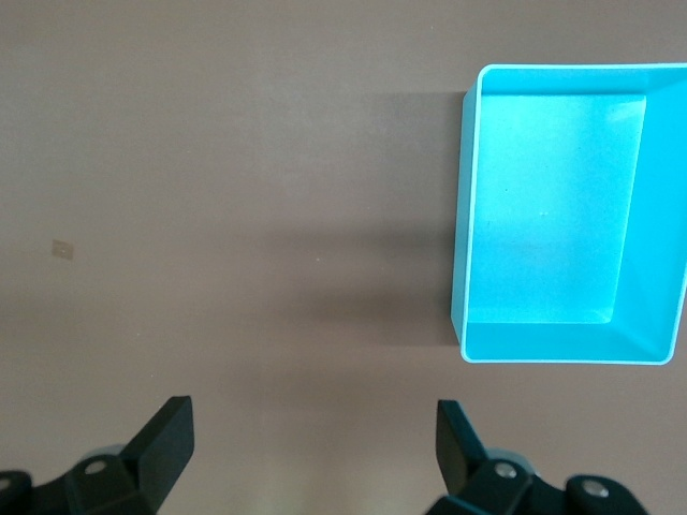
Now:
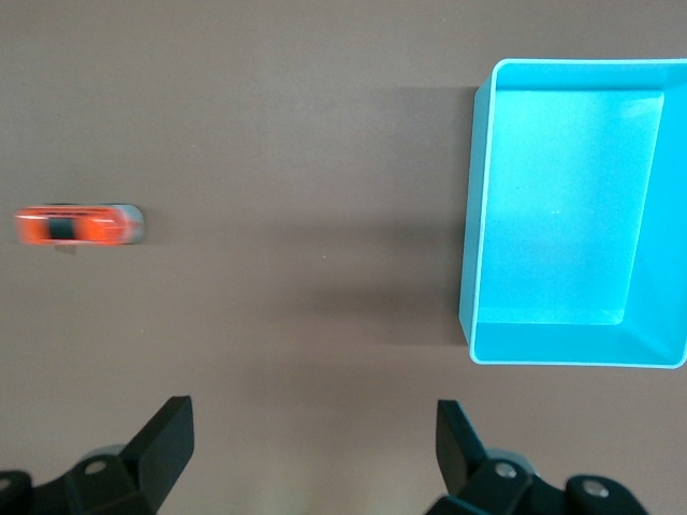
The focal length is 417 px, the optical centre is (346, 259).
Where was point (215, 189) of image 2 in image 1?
[209, 194]
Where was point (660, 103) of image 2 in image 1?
[643, 106]
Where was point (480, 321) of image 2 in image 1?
[471, 321]
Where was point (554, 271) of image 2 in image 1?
[543, 272]
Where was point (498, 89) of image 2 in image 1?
[484, 94]
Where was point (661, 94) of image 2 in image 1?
[644, 98]
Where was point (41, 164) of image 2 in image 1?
[38, 171]
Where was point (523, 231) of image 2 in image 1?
[512, 232]
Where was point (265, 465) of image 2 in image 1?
[261, 467]
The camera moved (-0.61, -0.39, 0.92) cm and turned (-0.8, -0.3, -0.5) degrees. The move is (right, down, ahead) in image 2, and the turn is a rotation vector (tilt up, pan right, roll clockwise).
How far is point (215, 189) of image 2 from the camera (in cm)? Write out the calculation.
Same point in image 1: (209, 194)
Lens distortion: small
Without the rotation = (209, 194) rotated by (0.8, 0.3, 0.5) degrees = (212, 187)
Disparity in x = 212 - 215 = -3 px, too small to triangulate
Depth ≈ 53.5 cm
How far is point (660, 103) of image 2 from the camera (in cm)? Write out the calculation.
Same point in image 1: (643, 106)
Lens distortion: small
Without the rotation = (643, 106) rotated by (0.8, 0.3, 0.5) degrees = (649, 101)
Disparity in x = 649 - 660 = -11 px
Pixels from centre = 649 - 346 = 303 px
Depth = (focal length · move right - pixels from centre · move ahead) / disparity = (417 · (-0.61) - 303 · 0.92) / (-11) = (-254.37 - 278.76) / (-11) = -533.13 / (-11) = 48.5 cm
